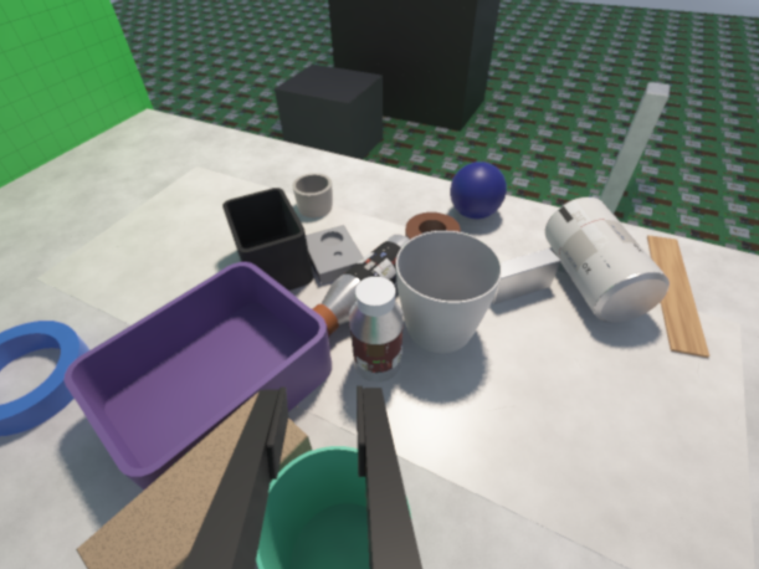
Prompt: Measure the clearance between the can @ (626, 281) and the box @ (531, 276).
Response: 1.1 cm

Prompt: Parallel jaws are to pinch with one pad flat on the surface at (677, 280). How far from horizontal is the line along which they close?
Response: 90°

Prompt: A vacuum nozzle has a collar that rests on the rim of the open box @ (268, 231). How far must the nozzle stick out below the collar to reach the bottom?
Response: 6.2 cm

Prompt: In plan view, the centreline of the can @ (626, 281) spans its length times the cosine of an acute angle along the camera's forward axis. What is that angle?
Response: 8°

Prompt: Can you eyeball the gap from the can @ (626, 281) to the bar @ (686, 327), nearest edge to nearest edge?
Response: 2.1 cm

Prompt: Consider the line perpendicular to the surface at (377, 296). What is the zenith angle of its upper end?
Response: 0°

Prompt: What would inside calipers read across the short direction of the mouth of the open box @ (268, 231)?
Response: 5.9 cm

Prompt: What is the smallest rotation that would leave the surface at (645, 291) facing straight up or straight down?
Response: 90°

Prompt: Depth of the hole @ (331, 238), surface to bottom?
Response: 0.8 cm

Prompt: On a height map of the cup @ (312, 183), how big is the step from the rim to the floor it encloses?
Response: 3.2 cm

